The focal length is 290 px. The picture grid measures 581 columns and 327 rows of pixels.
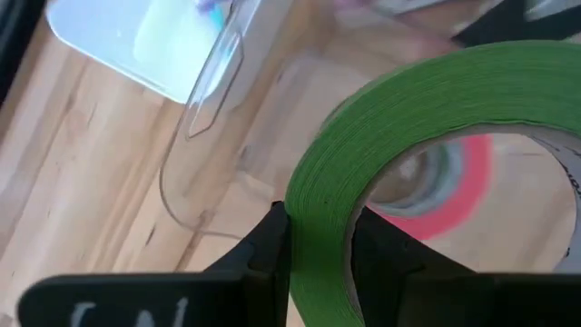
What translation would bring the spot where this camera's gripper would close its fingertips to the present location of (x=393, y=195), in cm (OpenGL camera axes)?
(7.8, -0.6, -14.7)

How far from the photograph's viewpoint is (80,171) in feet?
0.98

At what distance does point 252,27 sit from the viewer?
27.0 cm

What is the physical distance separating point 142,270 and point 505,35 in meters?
0.39

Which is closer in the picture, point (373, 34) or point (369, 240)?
point (369, 240)

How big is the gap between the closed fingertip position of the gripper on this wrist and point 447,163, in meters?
0.16

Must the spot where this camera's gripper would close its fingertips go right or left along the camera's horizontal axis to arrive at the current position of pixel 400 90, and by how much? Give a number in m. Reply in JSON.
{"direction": "right", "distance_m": 0.020}

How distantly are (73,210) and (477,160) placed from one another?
0.37 m

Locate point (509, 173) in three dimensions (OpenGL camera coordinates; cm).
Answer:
(19.1, -0.6, -25.7)

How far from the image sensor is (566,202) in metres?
0.25

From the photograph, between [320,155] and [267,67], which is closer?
[320,155]

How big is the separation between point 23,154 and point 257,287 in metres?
0.38

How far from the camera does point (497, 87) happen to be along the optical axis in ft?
0.26

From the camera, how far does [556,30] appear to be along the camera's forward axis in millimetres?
226

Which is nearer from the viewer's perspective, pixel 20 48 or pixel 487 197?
pixel 487 197

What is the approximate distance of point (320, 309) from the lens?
10.1cm

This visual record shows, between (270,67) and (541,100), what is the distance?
227mm

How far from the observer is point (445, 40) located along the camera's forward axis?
259mm

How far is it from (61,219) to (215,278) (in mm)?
356

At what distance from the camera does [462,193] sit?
211 mm

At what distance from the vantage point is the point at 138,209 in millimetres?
293

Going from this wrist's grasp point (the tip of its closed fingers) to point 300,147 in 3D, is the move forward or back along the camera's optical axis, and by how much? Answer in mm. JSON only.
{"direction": "forward", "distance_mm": 165}

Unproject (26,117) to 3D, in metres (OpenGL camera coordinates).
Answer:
(-0.277, 0.051, -0.303)

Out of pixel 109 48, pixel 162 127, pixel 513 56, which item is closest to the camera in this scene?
pixel 513 56

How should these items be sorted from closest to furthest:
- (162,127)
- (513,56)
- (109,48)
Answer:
(513,56), (109,48), (162,127)

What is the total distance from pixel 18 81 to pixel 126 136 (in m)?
0.13

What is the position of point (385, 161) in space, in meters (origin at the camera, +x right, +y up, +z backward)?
(0.028, 0.002, -0.088)
